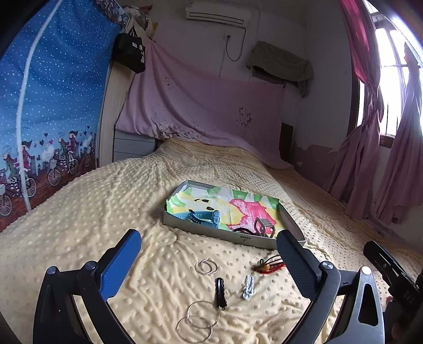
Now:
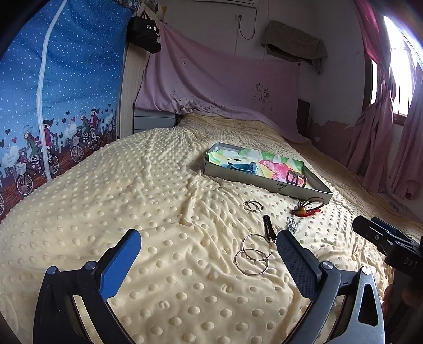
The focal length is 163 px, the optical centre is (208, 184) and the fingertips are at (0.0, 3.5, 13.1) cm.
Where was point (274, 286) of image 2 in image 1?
out of view
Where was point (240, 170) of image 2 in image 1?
[200, 221]
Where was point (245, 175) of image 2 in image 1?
[204, 228]
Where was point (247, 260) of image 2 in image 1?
[190, 327]
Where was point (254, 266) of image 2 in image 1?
[196, 334]
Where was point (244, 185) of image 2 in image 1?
[203, 240]
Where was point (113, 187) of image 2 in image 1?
[70, 238]
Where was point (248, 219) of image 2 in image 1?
[198, 283]
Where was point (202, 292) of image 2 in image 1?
out of view
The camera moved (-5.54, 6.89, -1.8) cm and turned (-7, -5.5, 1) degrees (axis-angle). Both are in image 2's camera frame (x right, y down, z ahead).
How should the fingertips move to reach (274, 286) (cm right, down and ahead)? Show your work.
Same point in image 1: out of view, so can't triangulate
Estimated depth ≈ 14.7 cm
Right of the camera ≈ 7.4 cm
Down from the camera ≈ 11.5 cm
Offset = (right, down, depth) - fingertips = (7.4, 11.5, 14.7) - (0.0, 3.5, 13.1) = (7.4, 8.0, 1.6) cm
Would closing now pinch that exact spot? no
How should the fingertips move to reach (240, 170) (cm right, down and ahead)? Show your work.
Same point in image 1: (200, 221)
Lens distortion: small
With the camera's turn undone = (200, 221) rotated by (7, 5.5, -1) degrees = (216, 201)
Parallax in y = 201 - 170 = 31 px
Pixels from centre = 201 - 184 = 17 px
Depth = (focal length * move down - pixels from centre * move ahead) / parallax = (163 * 6.89 - 17 * (-1.8)) / 31 = (1123.07 - (-30.6)) / 31 = 1153.67 / 31 = 37.2 cm
Right of the camera = (x - centre x) * depth / focal length = (240 - 208) * 37.2 / 163 = 7.3 cm
Down from the camera = (y - centre y) * depth / focal length = (170 - 184) * 37.2 / 163 = -3.2 cm
Offset = (right, down, depth) - fingertips = (7.3, -3.2, 37.2) - (0.0, 3.5, 13.1) = (7.3, -6.7, 24.1) cm
Would closing now pinch that exact spot? no
